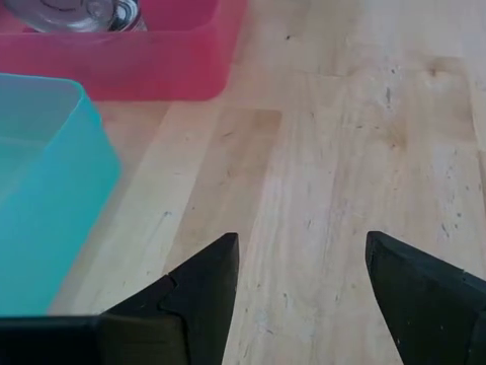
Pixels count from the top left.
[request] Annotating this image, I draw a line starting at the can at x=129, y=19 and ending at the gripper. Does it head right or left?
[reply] right
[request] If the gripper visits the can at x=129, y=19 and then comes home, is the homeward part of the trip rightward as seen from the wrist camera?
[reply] yes
